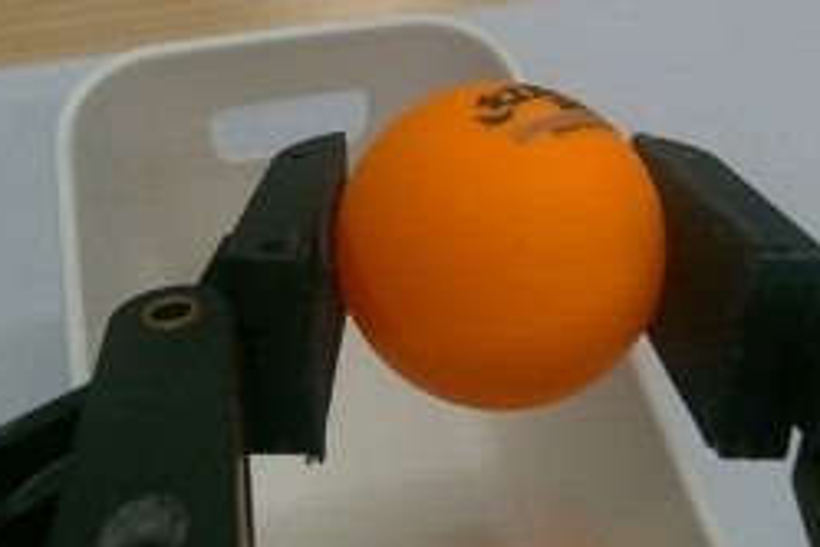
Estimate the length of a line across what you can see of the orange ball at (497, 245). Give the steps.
Actual size: about 3.9 cm
Opposite edges: (337, 245), (663, 245)
Apparent size = 663 - 337 = 326 px
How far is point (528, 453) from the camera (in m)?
0.20
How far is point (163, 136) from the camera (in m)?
0.17
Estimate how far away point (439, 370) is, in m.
0.08
